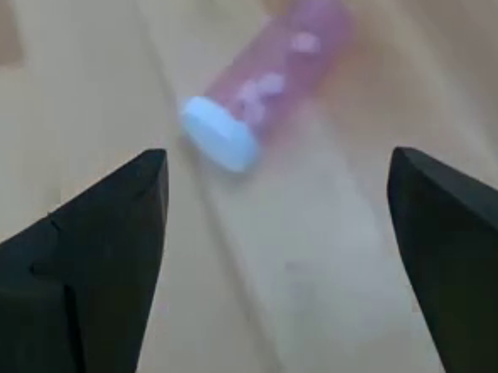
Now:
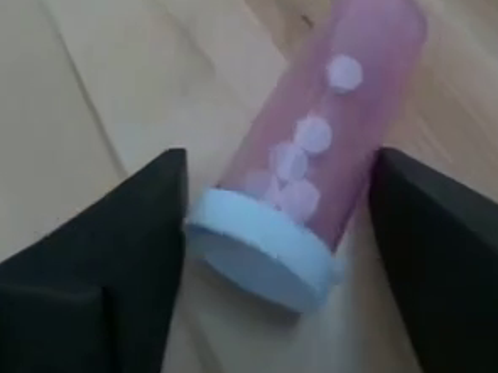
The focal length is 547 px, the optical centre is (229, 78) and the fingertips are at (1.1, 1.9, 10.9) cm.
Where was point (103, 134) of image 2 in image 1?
[148, 42]
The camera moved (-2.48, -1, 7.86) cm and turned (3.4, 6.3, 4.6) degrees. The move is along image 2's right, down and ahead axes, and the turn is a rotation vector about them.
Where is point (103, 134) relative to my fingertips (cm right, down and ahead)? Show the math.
Match in image 1: (148, 42)
Lens distortion: small
With the camera's turn undone = (148, 42) rotated by (-3.4, -6.3, -4.6) degrees = (84, 83)
Parallax in y = 83 - 134 = -51 px
Pixels from centre = 83 - 78 = 5 px
Depth = (focal length * move down - pixels from centre * move ahead) / parallax = (547 * (-1) - 5 * 7.86) / (-51) = (-547 - 39.3) / (-51) = -586.3 / (-51) = 11.5 cm
Right of the camera = (x - centre x) * depth / focal length = (103 - 229) * 11.5 / 547 = -2.6 cm
Down from the camera = (y - centre y) * depth / focal length = (134 - 78) * 11.5 / 547 = 1.2 cm
From the fingertips = (right, down, depth) - fingertips = (-2.6, 1.2, 11.5) - (1.1, 1.9, 10.9) = (-3.7, -0.7, 0.6) cm
Between the fingers? maybe
